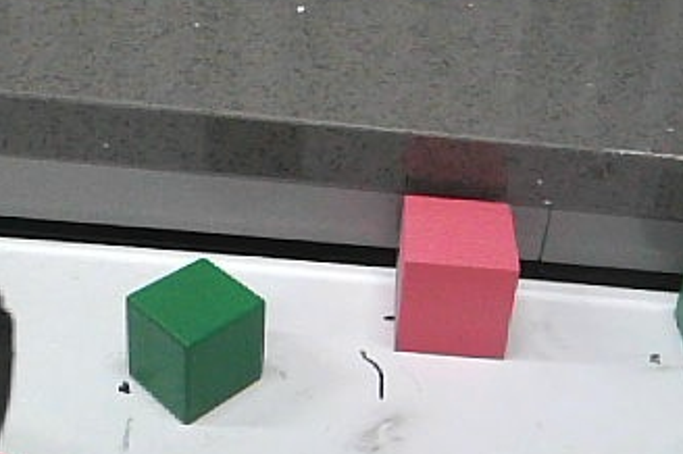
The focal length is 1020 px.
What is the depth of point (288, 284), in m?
0.582
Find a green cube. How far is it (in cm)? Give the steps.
Pixel: (194, 321)
Edge pixels: (132, 376), (259, 295)
Size in the image = √((259 − 132)² + (376 − 295)²) = 151 px
True size ≈ 7.4 cm
Depth = focal length × true size ÷ size in the image = 1020 × 7.4 ÷ 151 = 50.0 cm
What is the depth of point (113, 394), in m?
0.497
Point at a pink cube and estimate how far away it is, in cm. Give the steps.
Pixel: (459, 271)
Edge pixels: (451, 352), (463, 201)
Size in the image = √((463 − 451)² + (352 − 201)²) = 151 px
True size ≈ 8.0 cm
Depth = focal length × true size ÷ size in the image = 1020 × 8.0 ÷ 151 = 54.0 cm
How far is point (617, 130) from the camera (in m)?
0.583
